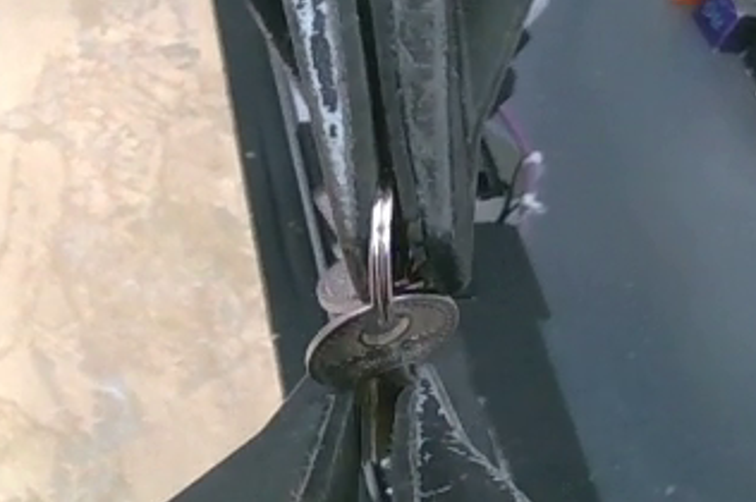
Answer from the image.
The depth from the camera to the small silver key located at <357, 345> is 4.7 inches.
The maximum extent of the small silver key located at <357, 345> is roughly 0.8 inches.
